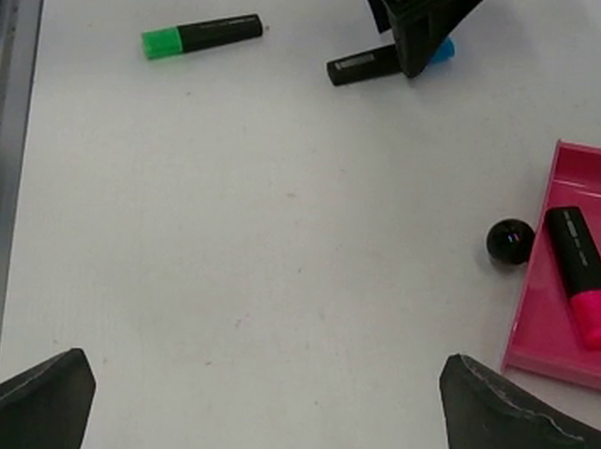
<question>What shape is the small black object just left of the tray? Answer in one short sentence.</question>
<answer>It is round, like a ball.</answer>
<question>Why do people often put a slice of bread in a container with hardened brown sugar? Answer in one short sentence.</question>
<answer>The sugar takes up moisture from the bread and becomes soft again.</answer>
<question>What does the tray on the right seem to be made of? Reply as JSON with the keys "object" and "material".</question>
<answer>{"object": "tray", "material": "plastic"}</answer>
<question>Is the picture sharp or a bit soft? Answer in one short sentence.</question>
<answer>The picture is a bit soft and grainy, though the objects are still easy to make out.</answer>
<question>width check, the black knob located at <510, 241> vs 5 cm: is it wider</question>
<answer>Nope</answer>
